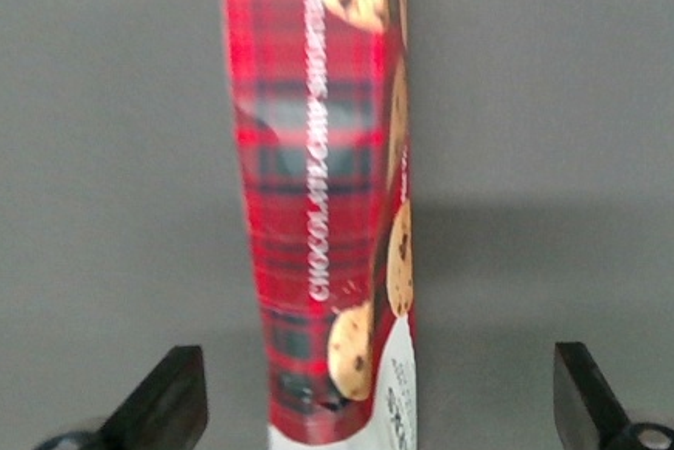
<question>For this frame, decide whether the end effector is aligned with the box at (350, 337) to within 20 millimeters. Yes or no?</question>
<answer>yes</answer>
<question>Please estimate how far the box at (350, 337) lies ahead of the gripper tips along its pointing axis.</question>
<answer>0.4 inches</answer>
